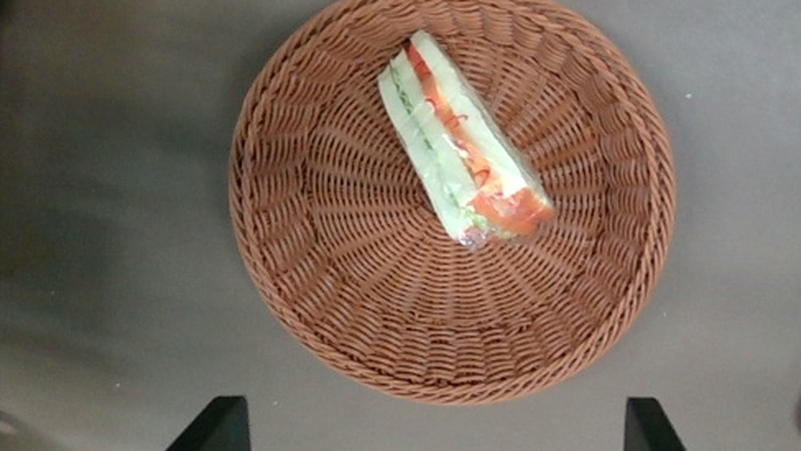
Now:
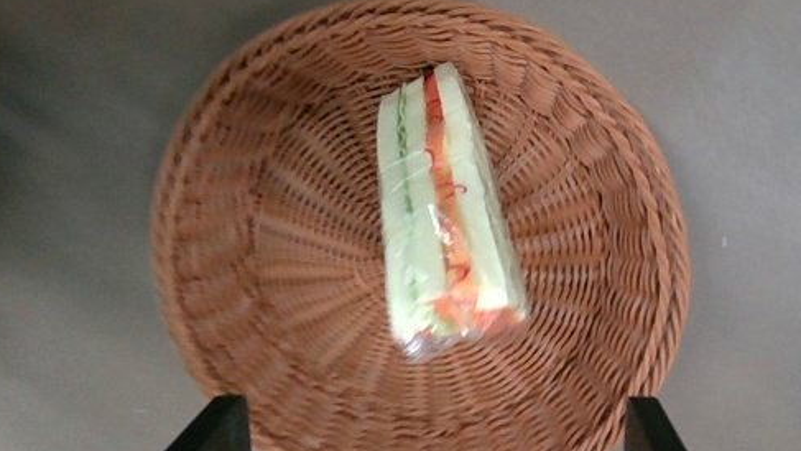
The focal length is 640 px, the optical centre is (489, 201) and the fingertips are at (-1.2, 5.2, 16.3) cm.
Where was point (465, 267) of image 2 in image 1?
[485, 169]
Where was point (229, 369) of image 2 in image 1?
[336, 334]
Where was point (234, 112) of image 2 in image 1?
[269, 129]
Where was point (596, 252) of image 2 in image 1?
[588, 139]
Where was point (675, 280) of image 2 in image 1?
[653, 134]
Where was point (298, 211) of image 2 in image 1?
[344, 192]
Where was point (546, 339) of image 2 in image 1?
[574, 224]
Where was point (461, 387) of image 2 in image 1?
[521, 287]
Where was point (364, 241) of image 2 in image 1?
[403, 197]
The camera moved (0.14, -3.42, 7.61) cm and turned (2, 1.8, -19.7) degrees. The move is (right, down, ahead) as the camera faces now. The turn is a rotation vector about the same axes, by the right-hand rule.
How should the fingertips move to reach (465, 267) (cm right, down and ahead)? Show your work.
Match in image 1: (485, 169)
Lens distortion: small
Without the rotation = (485, 169) rotated by (-2, -1.8, 19.7) degrees = (473, 188)
Disparity in y = 188 - 267 = -79 px
Pixels from centre = 188 - 201 = -13 px
Depth = (focal length * move down - pixels from centre * move ahead) / disparity = (640 * (-3.42) - (-13) * 7.61) / (-79) = (-2188.8 - (-98.93)) / (-79) = -2089.87 / (-79) = 26.5 cm
Right of the camera = (x - centre x) * depth / focal length = (465 - 489) * 26.5 / 640 = -1.0 cm
Down from the camera = (y - centre y) * depth / focal length = (267 - 201) * 26.5 / 640 = 2.7 cm
From the fingertips = (right, down, depth) - fingertips = (-1.0, 2.7, 26.5) - (-1.2, 5.2, 16.3) = (0.2, -2.5, 10.2) cm
Would closing now pinch that exact spot? no
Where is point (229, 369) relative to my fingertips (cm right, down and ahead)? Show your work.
Match in image 1: (336, 334)
Lens distortion: small
Without the rotation = (336, 334) rotated by (-2, -1.8, 19.7) degrees = (273, 294)
Disparity in y = 294 - 369 = -75 px
Pixels from centre = 294 - 201 = 93 px
Depth = (focal length * move down - pixels from centre * move ahead) / disparity = (640 * (-3.42) - 93 * 7.61) / (-75) = (-2188.8 - 707.73) / (-75) = -2896.53 / (-75) = 38.6 cm
Right of the camera: about -15.9 cm
Down from the camera: about 10.2 cm
From the fingertips = (right, down, depth) - fingertips = (-15.9, 10.2, 38.6) - (-1.2, 5.2, 16.3) = (-14.7, 5.0, 22.3) cm
Would closing now pinch that exact spot? no
